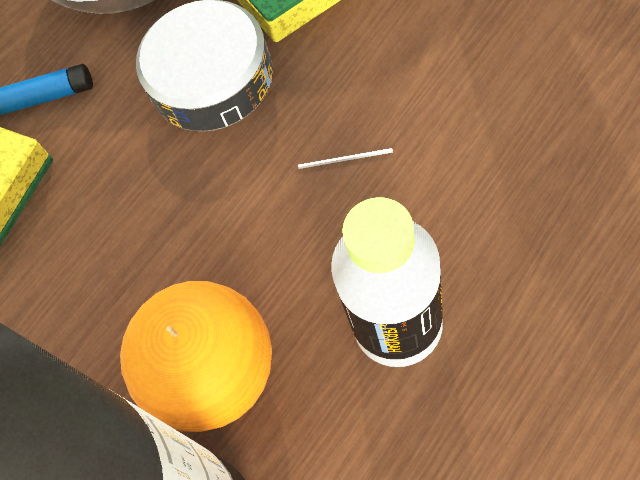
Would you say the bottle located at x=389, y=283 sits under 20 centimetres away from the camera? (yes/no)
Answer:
No
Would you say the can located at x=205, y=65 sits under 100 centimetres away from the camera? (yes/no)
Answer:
Yes
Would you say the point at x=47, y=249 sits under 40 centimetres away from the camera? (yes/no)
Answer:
No
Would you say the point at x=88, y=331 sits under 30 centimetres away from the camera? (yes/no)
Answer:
No
